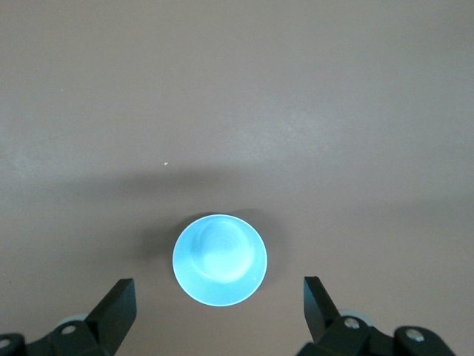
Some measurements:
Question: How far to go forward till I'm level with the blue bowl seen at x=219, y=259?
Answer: Approx. 9 in.

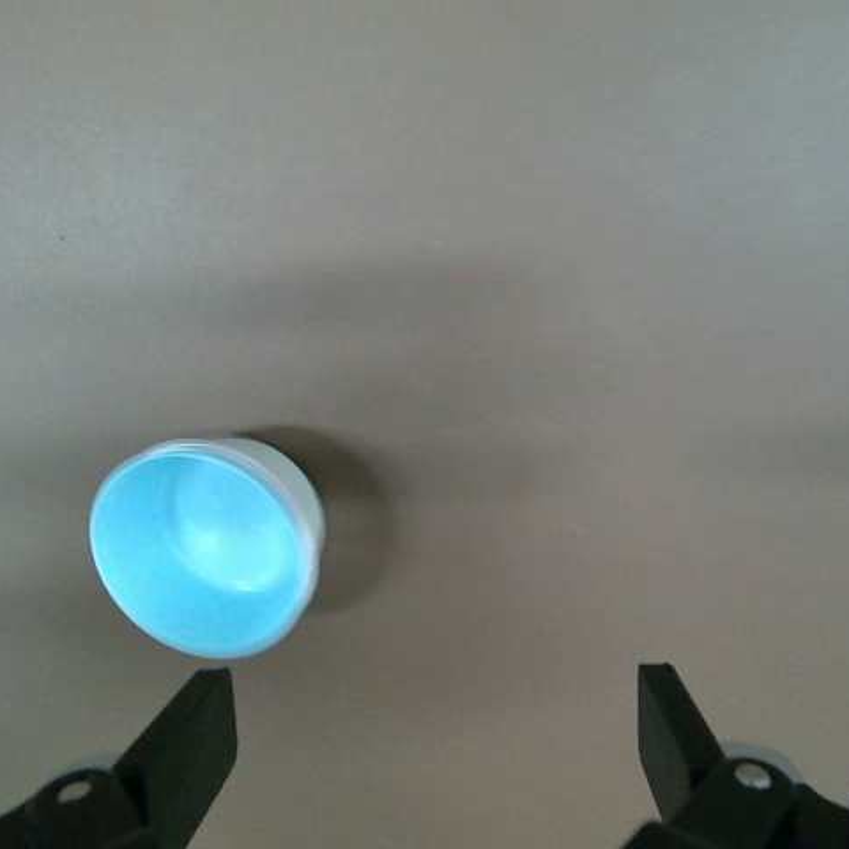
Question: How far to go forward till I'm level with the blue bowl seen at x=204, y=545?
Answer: Approx. 9 in.

